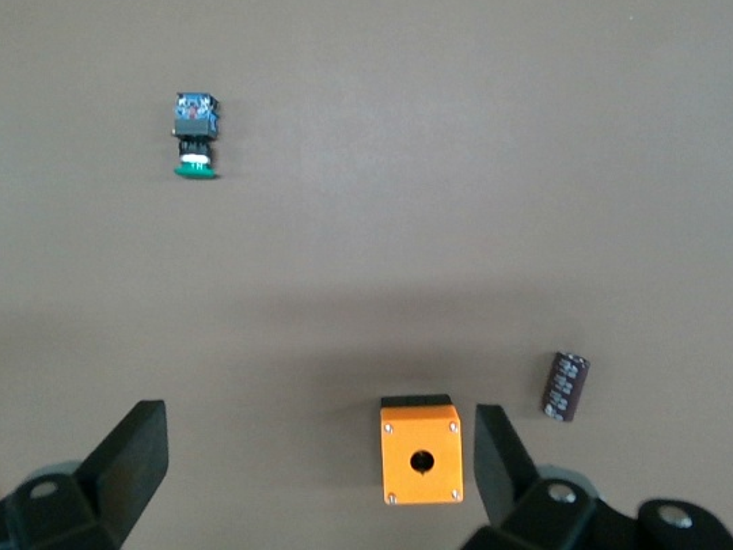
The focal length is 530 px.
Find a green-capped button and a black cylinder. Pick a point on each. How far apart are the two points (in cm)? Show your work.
Green-capped button: at (196, 136), depth ≈ 50.2 cm
Black cylinder: at (566, 385), depth ≈ 50.5 cm
Difference across the image ≈ 42.9 cm
Depth difference = 50.5 − 50.2 = 0.3 cm
Straight-line distance = √(difference across the image² + depth difference²) = √(42.9² + 0.3²) = 42.9 cm
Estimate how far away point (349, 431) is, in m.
0.539
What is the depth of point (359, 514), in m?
0.543
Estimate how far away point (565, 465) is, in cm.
53.6
